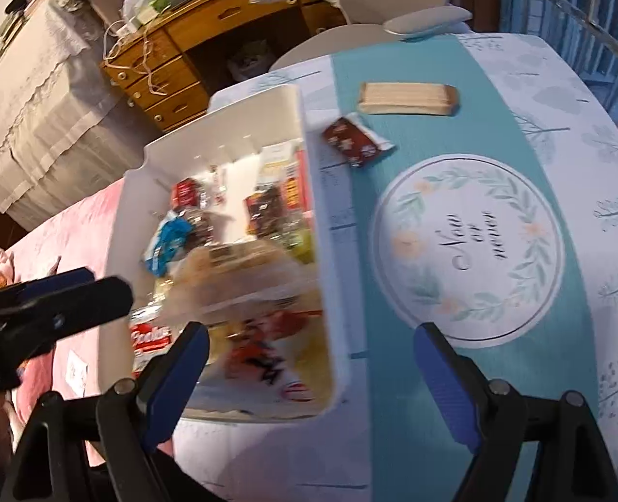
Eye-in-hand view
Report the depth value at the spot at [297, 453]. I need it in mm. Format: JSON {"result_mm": 233}
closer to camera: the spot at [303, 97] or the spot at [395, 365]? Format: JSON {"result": "spot at [395, 365]"}
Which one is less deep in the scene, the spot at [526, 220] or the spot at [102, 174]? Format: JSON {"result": "spot at [526, 220]"}
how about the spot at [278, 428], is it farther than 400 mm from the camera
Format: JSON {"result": false}
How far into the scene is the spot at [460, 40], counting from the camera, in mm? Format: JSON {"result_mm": 365}
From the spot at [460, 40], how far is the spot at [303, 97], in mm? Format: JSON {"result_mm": 301}
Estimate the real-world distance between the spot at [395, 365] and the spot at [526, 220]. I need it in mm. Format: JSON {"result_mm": 197}
